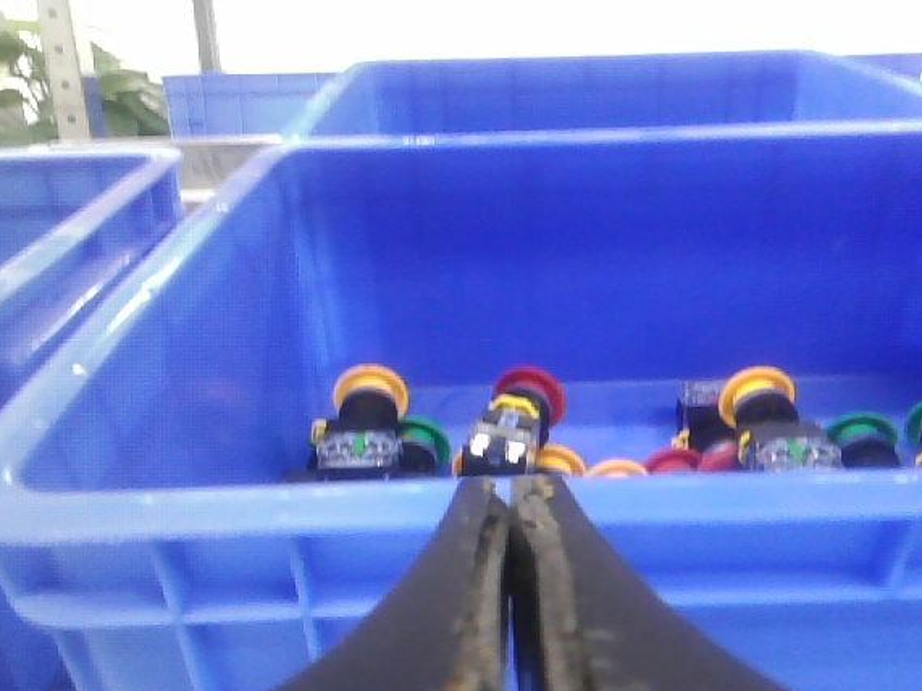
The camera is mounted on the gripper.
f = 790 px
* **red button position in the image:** (528, 393)
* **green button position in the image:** (423, 439)
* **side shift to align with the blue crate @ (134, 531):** Left 7.5 centimeters
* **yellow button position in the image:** (372, 389)
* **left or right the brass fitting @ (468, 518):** Brass fitting not found
